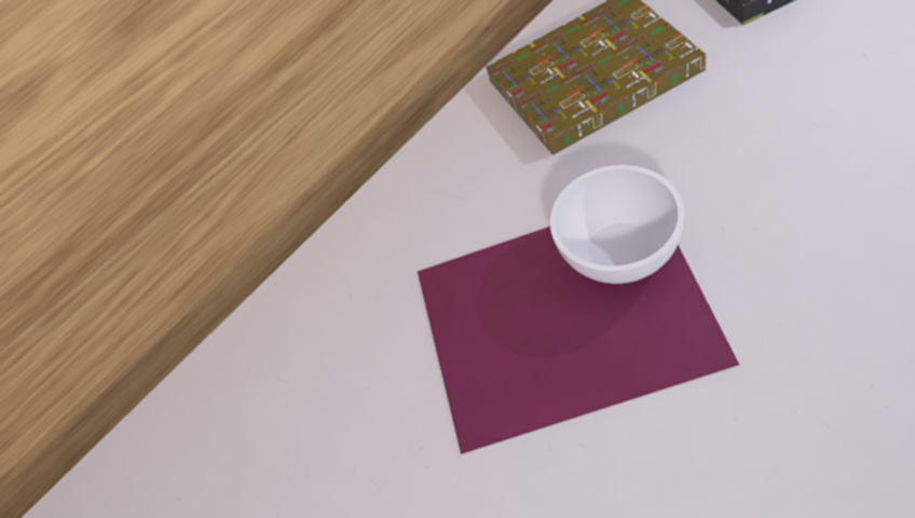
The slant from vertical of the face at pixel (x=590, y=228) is 43°.
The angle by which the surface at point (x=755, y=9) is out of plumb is 0°.
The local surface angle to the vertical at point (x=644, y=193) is 21°.
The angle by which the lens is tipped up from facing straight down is 37°.
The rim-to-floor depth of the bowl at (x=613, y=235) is 5.4 cm.
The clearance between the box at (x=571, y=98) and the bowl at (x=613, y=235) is 9.3 cm.
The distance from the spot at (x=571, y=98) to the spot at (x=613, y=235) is 18.1 cm.
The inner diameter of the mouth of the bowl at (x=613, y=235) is 11.0 cm.
